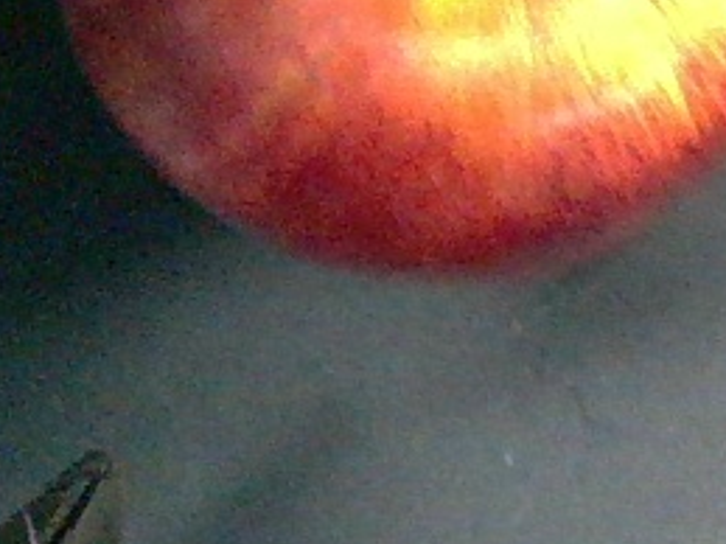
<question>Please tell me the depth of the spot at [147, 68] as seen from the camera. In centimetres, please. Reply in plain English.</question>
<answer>The spot at [147, 68] has a depth from the camera of 9.5 cm.</answer>
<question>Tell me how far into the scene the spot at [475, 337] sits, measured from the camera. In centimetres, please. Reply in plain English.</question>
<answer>The z-distance from the camera to the spot at [475, 337] is 15.8 cm.</answer>
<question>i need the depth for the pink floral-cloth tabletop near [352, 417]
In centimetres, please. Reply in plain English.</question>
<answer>This image doesn't seem to have a pink floral-cloth tabletop in it.</answer>
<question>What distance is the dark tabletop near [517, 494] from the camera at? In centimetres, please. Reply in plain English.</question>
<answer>The range from the camera to the dark tabletop near [517, 494] is 15.9 cm.</answer>
